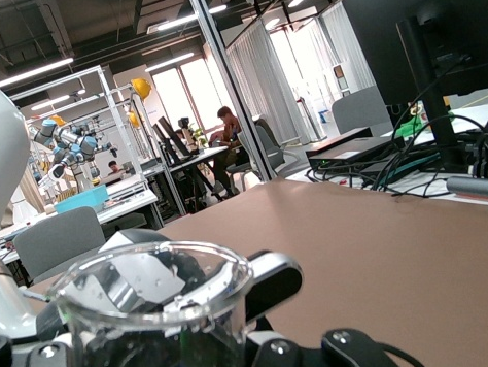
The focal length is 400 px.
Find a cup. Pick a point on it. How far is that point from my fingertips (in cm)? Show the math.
Where the fingertips would meet: at (174, 308), depth ≈ 16.4 cm
Cup: at (131, 332), depth ≈ 9.6 cm
Ahead = object depth − fingertip depth = 9.6 − 16.4 = -6.8 cm
Right of the fingertips ≈ -0.6 cm
Down from the fingertips ≈ -1.9 cm
Total distance = √(ahead² + right² + down²) = √((-6.8)² + (-0.6)² + (-1.9)²) = 7.1 cm
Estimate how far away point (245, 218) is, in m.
1.06
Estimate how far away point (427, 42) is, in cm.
86.2
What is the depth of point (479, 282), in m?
0.43
